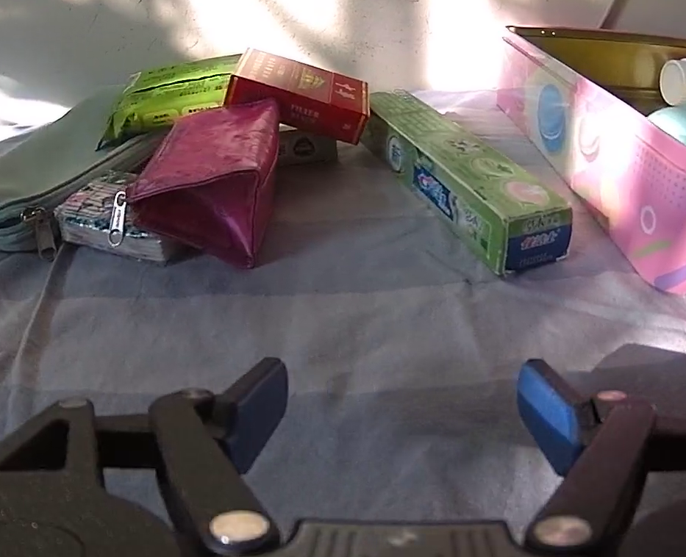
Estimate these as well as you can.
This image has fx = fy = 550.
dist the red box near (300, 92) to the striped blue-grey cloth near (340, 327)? 16.0 cm
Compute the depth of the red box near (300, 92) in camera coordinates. 31.8 cm
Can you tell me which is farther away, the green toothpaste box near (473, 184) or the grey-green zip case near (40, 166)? the grey-green zip case
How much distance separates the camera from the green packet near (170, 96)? 35.5 cm
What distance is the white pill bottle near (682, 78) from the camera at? 42.2 cm
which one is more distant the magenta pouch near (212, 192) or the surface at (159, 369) the magenta pouch near (212, 192)
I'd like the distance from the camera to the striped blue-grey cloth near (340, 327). 23.0 cm
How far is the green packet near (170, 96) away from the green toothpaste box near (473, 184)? 22.2 cm
